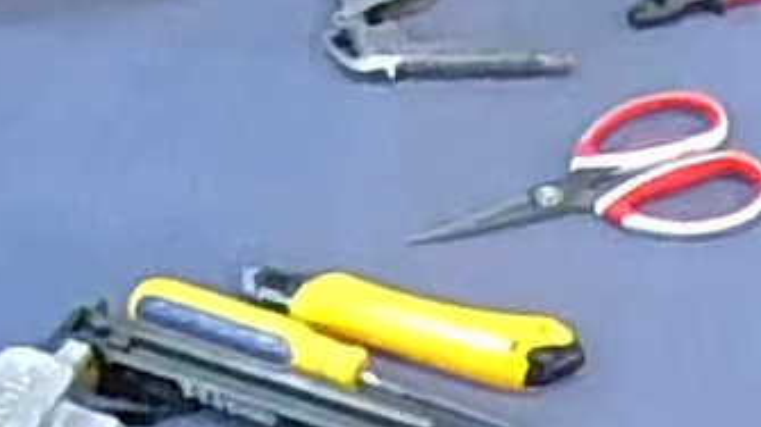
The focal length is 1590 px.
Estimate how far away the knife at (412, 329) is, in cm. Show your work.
Edges: (240, 283), (584, 358)
Real size across the line of sight ≈ 16.7 cm
Size in pixels = √((584 − 240)² + (358 − 283)²) = 352 px
Distance from the camera = focal length × real size / size in pixels = 1590 × 16.7 / 352 = 75.4 cm
